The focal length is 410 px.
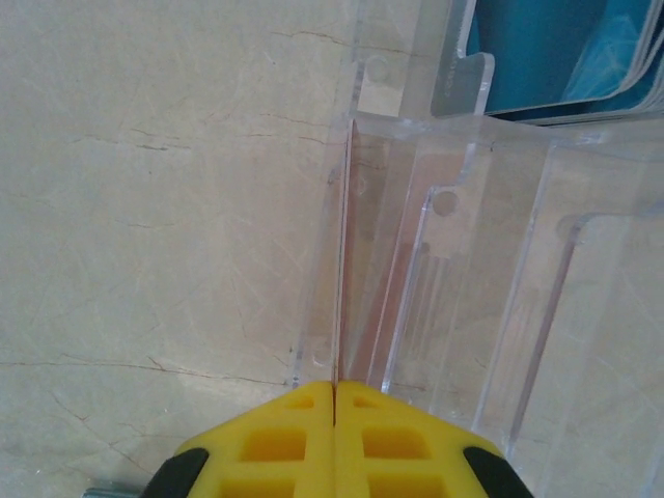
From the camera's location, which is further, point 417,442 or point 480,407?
point 480,407

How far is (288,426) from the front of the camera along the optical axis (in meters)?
0.070

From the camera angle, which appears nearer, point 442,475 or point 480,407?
point 442,475

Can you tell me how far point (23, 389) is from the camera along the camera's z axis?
0.154m

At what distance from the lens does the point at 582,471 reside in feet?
0.505

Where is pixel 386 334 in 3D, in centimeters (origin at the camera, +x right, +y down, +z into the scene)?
(2.1, 3.0, 14.6)

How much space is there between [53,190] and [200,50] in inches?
2.76

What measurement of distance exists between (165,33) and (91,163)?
5.0cm

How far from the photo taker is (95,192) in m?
0.140

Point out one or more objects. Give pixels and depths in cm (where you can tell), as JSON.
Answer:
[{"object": "clear case", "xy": [498, 260]}, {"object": "thin red card", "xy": [338, 260], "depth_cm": 14.1}]

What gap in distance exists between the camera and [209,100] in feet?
0.436

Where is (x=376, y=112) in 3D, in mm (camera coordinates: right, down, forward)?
(16, -45, 132)

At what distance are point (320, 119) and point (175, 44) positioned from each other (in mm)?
52

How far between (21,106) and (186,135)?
0.184ft

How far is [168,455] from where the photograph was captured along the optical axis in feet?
0.518

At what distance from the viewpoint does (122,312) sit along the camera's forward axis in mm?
147

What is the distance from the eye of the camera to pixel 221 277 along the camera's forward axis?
144mm

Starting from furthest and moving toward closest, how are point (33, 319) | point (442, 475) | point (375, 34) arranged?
point (33, 319) → point (375, 34) → point (442, 475)
